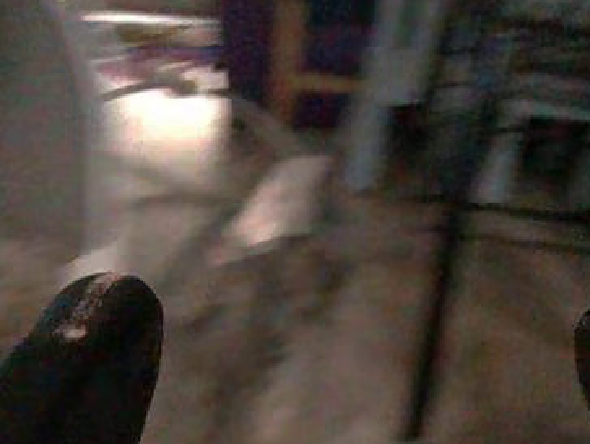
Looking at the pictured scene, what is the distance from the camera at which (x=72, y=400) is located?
0.069m

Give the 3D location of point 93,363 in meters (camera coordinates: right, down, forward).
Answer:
(-0.023, 0.016, 0.075)

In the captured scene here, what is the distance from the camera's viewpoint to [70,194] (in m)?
0.394

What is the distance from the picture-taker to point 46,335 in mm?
77

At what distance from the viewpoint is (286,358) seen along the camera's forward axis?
1.084m

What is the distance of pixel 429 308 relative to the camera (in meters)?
0.852

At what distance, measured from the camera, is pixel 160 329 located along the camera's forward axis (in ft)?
0.343

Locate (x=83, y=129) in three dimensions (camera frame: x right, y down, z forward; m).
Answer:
(-0.118, -0.052, 0.382)

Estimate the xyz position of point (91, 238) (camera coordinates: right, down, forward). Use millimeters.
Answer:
(-118, 10, 390)

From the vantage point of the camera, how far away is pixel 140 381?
0.094 meters

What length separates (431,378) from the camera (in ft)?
2.795

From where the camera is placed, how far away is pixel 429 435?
982mm

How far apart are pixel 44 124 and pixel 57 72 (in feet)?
0.099
